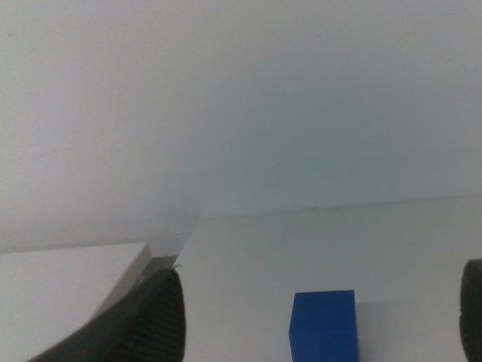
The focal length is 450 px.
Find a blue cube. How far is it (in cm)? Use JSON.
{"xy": [323, 336], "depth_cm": 33.7}
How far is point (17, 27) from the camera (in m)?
0.565
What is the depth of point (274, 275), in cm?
50.8
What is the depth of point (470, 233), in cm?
54.3
